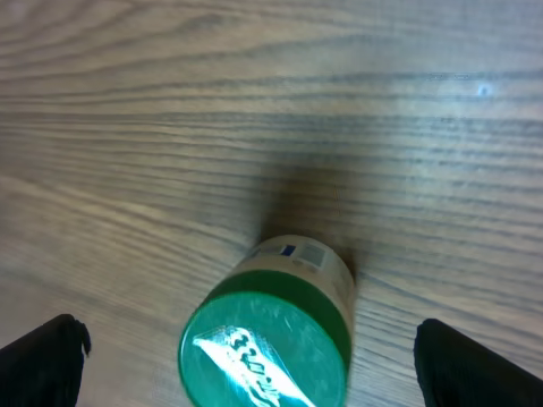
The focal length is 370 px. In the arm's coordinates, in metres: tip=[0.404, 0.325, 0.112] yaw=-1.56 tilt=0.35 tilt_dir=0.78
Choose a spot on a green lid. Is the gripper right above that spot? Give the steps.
Green lid: pixel (264, 355)
Where the gripper would land: (286, 275)
Gap right in the image: about -0.004 m
Gap up in the image: about -0.025 m
Image right, in the arm's axes = (cos(yaw), sin(yaw)) = (cos(-1.56), sin(-1.56)) = (0.011, -1.000)
Image up, in the arm's axes = (-sin(yaw), cos(yaw)) = (1.000, 0.011)
Move = gap right * image right + gap up * image up = -0.004 * (0.011, -1.000) + (-0.025) * (1.000, 0.011) = (-0.025, 0.004) m
Target = tip + move = (0.404, 0.325) + (-0.025, 0.004) = (0.379, 0.329) m
Length of the move = sqrt((-0.025)^2 + 0.004^2) = 0.025 m
Lined up (within 0.02 m)? 0.025 >= 0.02, so no
